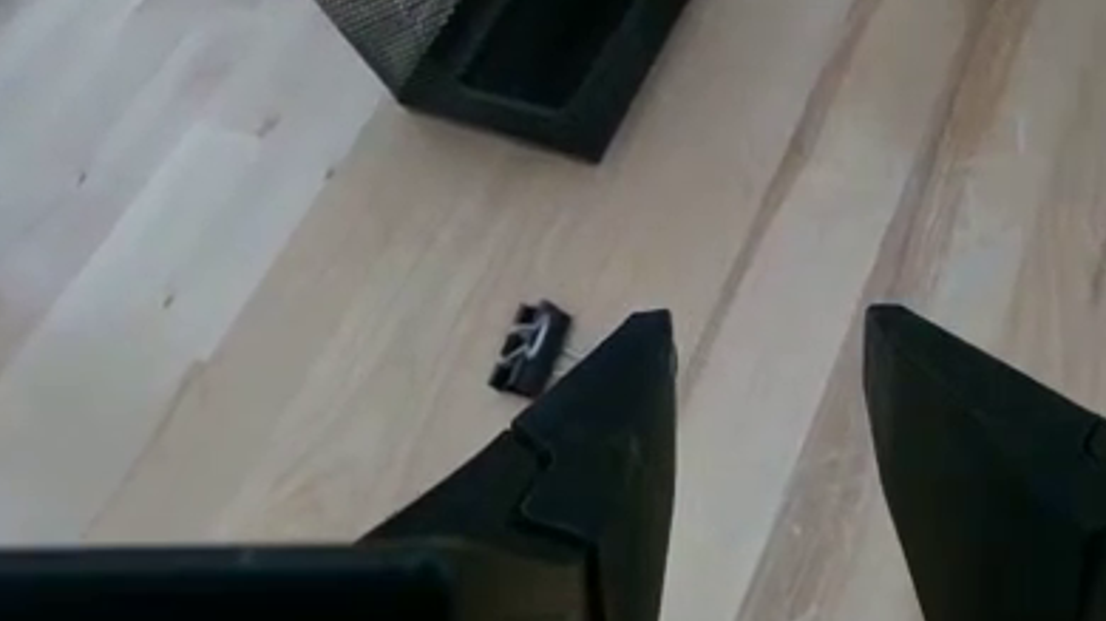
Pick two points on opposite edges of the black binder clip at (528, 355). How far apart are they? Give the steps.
True span: about 3.4 cm
Opposite edges: (514, 393), (549, 303)
Span in the image = sqrt((549 - 514)^2 + (393 - 303)^2) = 97 px
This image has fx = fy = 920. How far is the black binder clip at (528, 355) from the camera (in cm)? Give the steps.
Depth = focal length * true span / span in the image = 920 * 3.4 / 97 = 32.2 cm
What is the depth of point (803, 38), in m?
0.38
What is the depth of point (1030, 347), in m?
0.30
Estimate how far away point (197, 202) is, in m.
0.42
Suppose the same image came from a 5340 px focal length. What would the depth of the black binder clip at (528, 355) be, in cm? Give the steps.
Depth = focal length * true span / span in the image = 5340 * 3.4 / 97 = 187.2 cm
